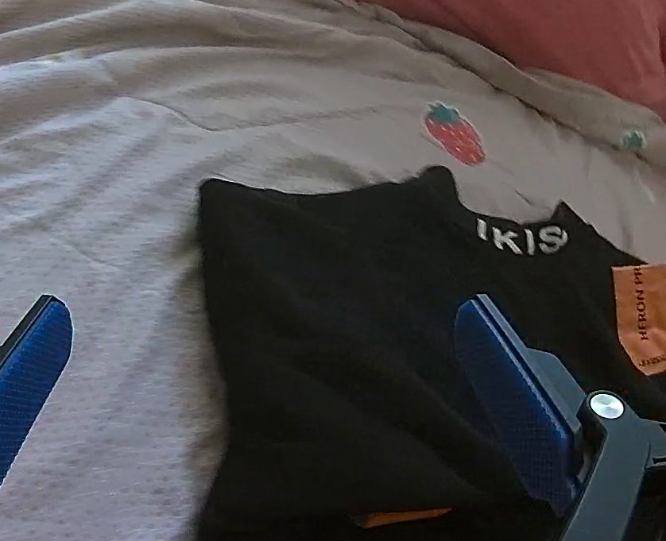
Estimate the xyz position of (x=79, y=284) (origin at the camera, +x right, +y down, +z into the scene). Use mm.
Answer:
(-105, 9, 186)

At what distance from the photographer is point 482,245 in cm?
29.6

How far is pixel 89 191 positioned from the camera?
0.705 feet

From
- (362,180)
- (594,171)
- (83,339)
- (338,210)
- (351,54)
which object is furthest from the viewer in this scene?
(594,171)

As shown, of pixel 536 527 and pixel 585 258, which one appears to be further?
pixel 585 258

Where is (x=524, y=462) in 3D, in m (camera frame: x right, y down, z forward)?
(0.038, 0.039, 0.086)

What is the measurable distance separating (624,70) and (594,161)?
12.8 cm

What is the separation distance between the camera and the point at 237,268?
0.204m

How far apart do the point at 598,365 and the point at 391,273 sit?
5.80 inches

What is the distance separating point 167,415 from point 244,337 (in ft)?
0.143

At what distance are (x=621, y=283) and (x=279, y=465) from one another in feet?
0.931

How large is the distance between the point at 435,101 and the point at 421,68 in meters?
0.043

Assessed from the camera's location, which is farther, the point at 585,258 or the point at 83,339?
the point at 585,258

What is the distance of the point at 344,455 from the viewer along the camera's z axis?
0.162m

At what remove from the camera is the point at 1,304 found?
16.6 cm

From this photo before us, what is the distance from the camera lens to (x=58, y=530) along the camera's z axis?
12.6 centimetres

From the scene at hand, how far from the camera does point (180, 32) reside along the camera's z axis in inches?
11.71

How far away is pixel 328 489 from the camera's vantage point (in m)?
0.151

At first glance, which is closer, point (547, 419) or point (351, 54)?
point (547, 419)

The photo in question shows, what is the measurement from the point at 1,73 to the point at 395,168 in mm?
257

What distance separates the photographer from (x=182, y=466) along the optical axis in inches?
6.27

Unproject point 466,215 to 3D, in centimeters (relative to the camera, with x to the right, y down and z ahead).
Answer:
(8.7, -3.3, 30.6)

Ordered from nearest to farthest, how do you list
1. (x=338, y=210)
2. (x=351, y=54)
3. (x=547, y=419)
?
(x=547, y=419) < (x=338, y=210) < (x=351, y=54)
